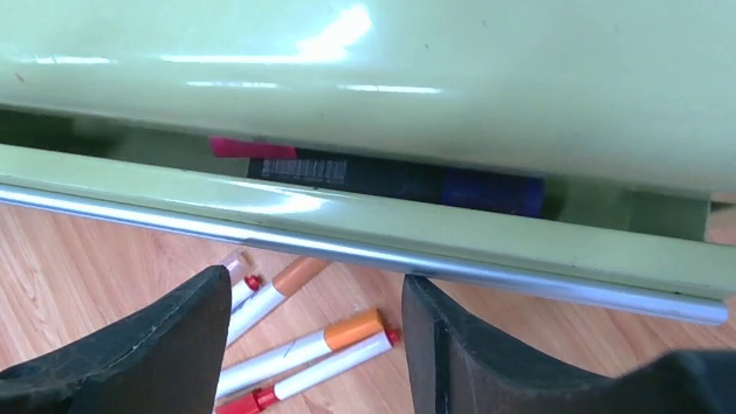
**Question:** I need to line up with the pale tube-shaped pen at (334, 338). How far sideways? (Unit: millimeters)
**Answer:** 6 mm to the right

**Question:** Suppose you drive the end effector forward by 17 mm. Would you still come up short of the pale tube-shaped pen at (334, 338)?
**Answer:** Yes

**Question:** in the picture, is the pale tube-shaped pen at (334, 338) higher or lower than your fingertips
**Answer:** Lower

